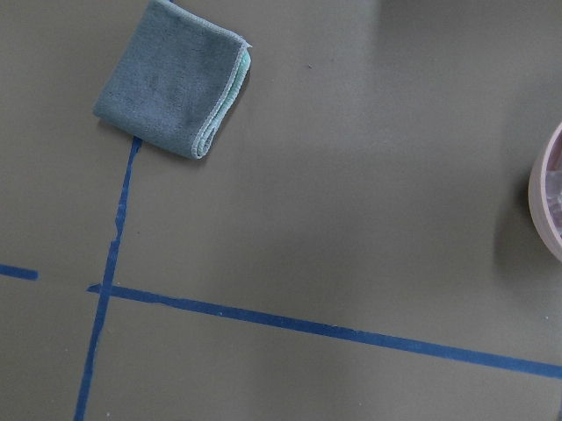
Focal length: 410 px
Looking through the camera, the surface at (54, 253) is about 39cm away.
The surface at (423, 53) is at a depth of 37cm.
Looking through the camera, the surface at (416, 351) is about 34cm away.
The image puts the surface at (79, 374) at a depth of 37cm.
